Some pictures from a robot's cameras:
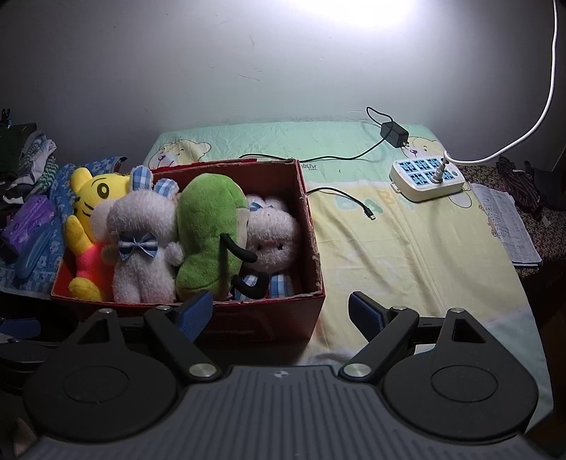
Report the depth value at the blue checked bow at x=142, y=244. ~0.223 m
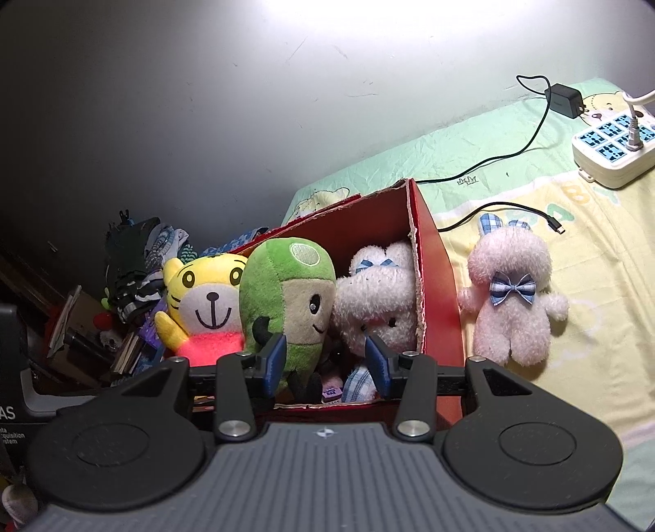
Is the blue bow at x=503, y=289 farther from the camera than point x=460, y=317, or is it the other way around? point x=460, y=317
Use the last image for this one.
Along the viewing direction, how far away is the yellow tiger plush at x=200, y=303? ~0.296 m
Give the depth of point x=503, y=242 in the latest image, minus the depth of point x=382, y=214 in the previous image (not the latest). -0.218 m
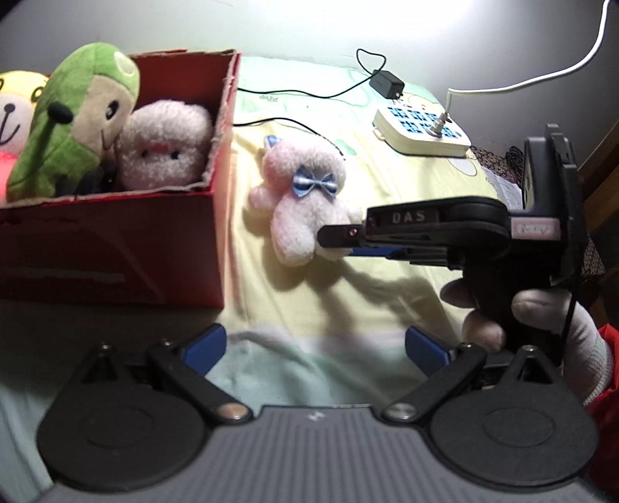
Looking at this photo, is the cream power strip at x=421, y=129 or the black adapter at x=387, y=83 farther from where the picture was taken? the black adapter
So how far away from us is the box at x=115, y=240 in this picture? ~0.122 m
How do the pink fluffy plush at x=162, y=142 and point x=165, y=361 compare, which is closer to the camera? point x=165, y=361
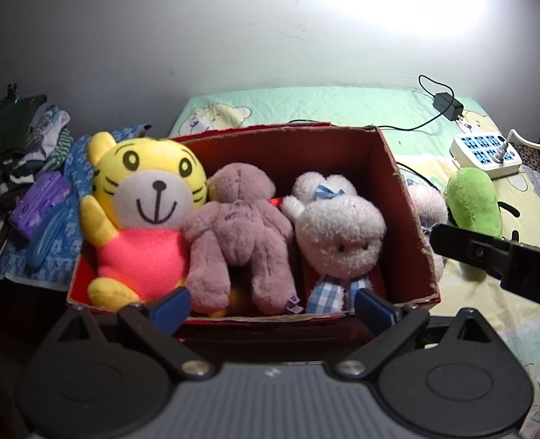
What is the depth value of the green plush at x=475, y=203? ~0.261 m
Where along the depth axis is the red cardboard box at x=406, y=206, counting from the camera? ~0.198 m
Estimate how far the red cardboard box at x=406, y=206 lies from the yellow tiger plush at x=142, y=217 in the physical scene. ~0.222 m
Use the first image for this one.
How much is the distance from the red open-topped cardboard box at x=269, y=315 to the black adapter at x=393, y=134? ~0.531 m
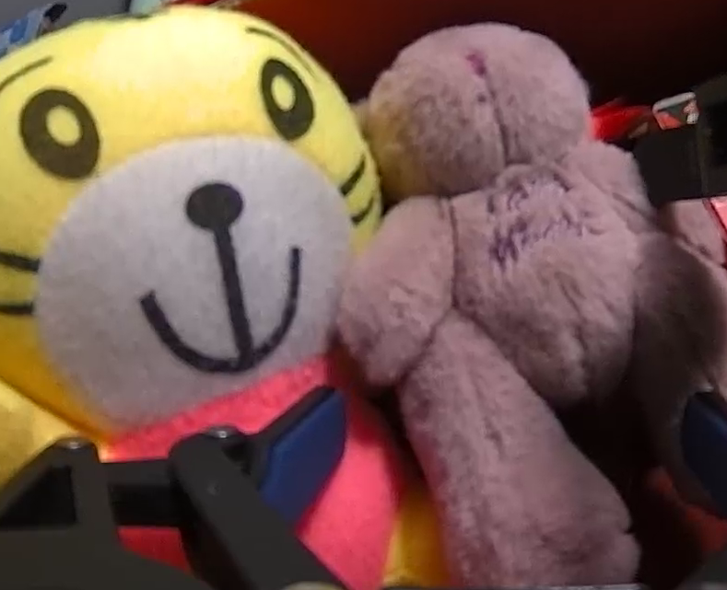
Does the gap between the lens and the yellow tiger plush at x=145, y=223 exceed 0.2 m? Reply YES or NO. NO
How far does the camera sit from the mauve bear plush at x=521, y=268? ~0.148 m
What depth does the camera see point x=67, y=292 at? ~0.121 m
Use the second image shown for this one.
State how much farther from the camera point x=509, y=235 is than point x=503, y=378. ~0.146 m
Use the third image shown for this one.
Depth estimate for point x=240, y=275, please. ~0.228 m
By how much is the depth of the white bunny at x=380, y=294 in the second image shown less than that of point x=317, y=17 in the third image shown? 0.221 m
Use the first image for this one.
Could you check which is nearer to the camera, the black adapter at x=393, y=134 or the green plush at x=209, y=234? the green plush
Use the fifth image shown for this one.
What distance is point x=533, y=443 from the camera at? ~0.139 m
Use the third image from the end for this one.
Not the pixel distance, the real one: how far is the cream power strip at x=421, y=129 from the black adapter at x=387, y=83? ~0.165 m
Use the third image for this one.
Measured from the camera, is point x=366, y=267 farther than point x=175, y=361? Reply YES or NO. YES
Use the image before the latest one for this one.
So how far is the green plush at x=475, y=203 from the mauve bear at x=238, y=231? ~0.291 m
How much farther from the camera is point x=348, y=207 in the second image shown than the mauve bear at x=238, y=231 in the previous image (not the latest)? 0.056 m
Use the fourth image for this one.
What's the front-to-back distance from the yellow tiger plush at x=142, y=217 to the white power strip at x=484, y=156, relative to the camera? ~0.138 m
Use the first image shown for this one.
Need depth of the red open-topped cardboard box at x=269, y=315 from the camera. ~0.231 m
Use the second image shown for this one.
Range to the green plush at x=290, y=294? ~0.205 m
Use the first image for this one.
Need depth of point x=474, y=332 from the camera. ~0.067 m
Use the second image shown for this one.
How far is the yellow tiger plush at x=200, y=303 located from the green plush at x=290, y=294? ~0.141 m
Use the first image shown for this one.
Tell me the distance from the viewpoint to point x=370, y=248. ~0.395 m
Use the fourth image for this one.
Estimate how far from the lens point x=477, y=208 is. ~0.259 m
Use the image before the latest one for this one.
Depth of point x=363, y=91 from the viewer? ~0.534 m
